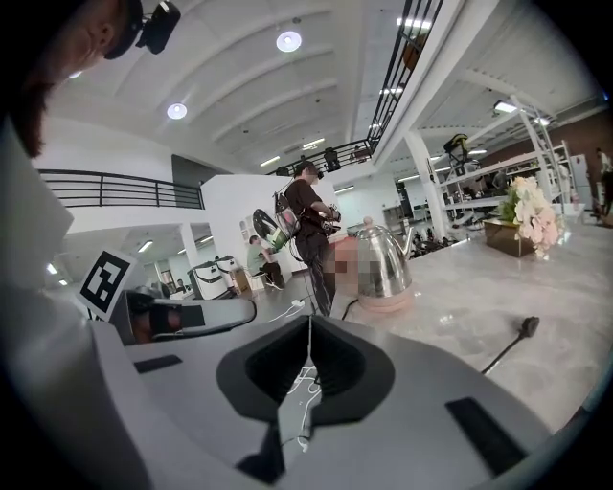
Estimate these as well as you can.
Q: Can the camera see the kettle right now? (Y/N)
A: Y
Q: I need to know: is pixel (321, 143) nearer the camera than pixel (205, 214) is? (Y/N)
A: N
Q: Which one is deeper in the image, pixel (218, 192) or pixel (261, 171)?
A: pixel (261, 171)
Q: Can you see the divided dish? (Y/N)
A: N
